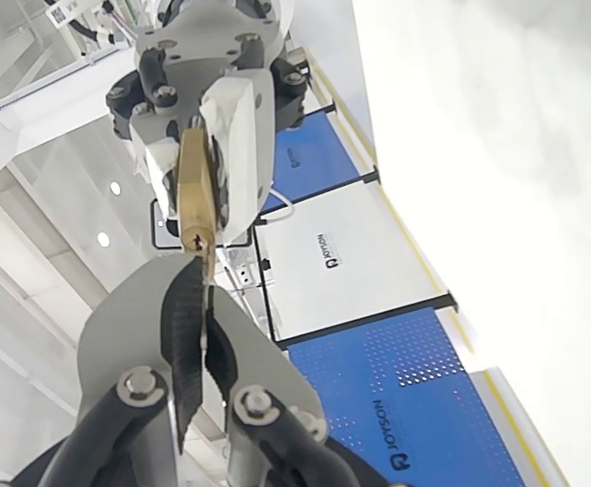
Q1. In this picture, how far from the camera is the brass padlock @ [195, 192]?
A1. 14 cm.

Q2. What's the range from the camera to the point at [551, 477]?
A2. 188 cm.

Q3. does the keyhole @ [202, 237] sit further than 10 cm away from the lens
A3. Yes.

Q4. Is it the point at [536, 257] or the point at [378, 209] that's farther from the camera?
A4. The point at [378, 209].

Q5. Compute the depth of the point at [310, 6] in camera coordinates.
A5. 430 cm.

Q6. how about the point at [164, 21], is it farther than 10 cm from the camera
A6. Yes.

Q7. So how far away from us is the point at [139, 115] in this picture?
A7. 18 cm.

